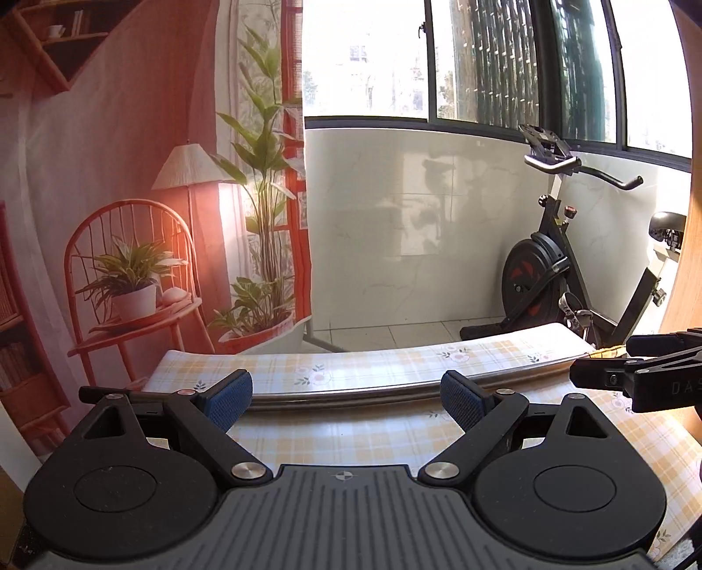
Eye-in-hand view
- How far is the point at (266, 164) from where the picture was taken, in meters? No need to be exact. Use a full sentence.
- From the viewpoint of this photo, the point at (266, 164) is 1.05m away.
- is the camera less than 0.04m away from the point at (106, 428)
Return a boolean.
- False
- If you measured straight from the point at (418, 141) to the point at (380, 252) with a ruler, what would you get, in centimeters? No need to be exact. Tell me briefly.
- The point at (418, 141) and the point at (380, 252) are 57cm apart.
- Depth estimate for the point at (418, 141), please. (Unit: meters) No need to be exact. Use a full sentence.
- In this image, the depth of the point at (418, 141) is roughly 1.37m.
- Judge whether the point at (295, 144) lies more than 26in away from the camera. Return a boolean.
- True
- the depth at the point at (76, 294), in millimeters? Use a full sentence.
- The camera sees the point at (76, 294) at a depth of 650mm.
